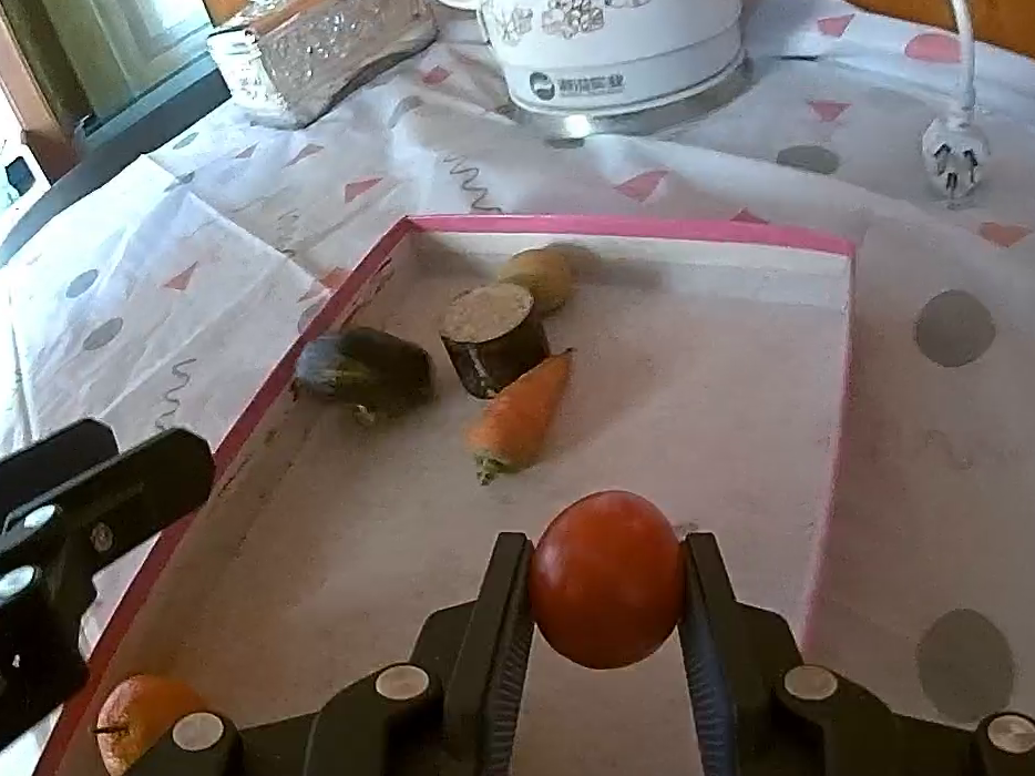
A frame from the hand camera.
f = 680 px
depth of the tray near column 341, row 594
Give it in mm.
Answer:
188 mm.
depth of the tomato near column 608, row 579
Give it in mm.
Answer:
99 mm.
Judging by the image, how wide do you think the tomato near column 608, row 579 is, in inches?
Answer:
1.0 in.
